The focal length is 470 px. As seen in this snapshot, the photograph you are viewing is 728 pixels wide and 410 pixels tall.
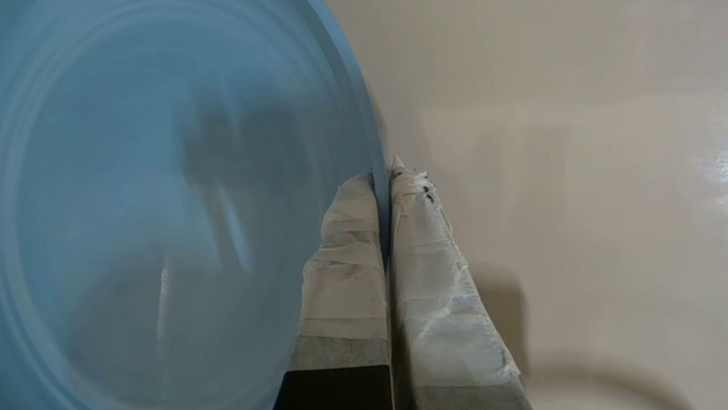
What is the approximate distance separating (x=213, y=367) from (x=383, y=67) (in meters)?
0.13

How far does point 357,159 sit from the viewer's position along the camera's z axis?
0.501 ft

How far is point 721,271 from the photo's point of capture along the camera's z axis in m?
0.12

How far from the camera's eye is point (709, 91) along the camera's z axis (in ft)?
0.39

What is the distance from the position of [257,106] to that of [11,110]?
0.11 metres

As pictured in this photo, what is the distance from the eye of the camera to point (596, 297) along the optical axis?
0.13 metres

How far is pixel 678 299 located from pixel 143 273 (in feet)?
0.61

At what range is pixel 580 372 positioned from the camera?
13.2 cm

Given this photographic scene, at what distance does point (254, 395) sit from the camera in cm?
17.2

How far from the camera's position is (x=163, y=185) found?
0.19 m

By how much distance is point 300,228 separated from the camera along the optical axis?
170mm

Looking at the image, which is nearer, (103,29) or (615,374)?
(615,374)

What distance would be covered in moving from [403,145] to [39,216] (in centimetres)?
16.4

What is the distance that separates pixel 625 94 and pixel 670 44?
0.01 m

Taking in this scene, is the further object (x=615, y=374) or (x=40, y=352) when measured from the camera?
(x=40, y=352)

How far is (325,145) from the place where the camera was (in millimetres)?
161

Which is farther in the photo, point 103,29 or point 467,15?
point 103,29

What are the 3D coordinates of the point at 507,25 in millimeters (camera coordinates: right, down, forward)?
(40, -49, 130)

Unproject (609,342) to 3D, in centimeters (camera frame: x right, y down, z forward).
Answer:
(6.7, 3.8, 12.9)

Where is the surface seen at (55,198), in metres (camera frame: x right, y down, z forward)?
(-0.133, -0.003, 0.196)

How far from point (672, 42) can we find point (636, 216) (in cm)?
4.4
